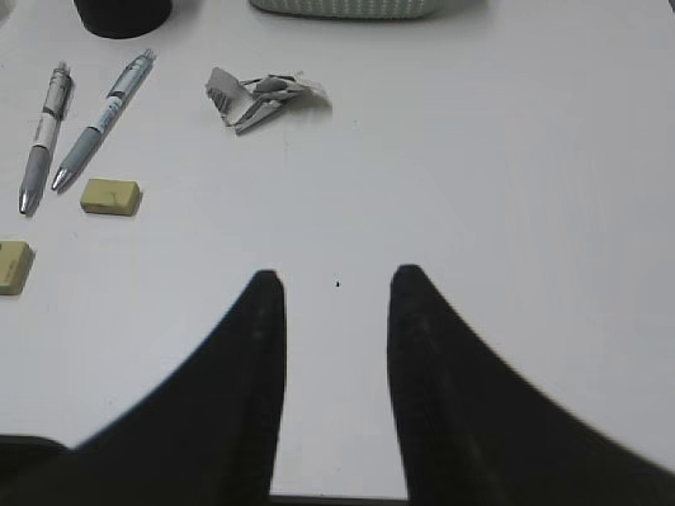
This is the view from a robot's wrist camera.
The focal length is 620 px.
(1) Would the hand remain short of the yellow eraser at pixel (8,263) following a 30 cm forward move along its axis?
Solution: No
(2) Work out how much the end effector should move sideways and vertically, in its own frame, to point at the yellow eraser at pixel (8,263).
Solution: Move 191 mm to the left and 120 mm down.
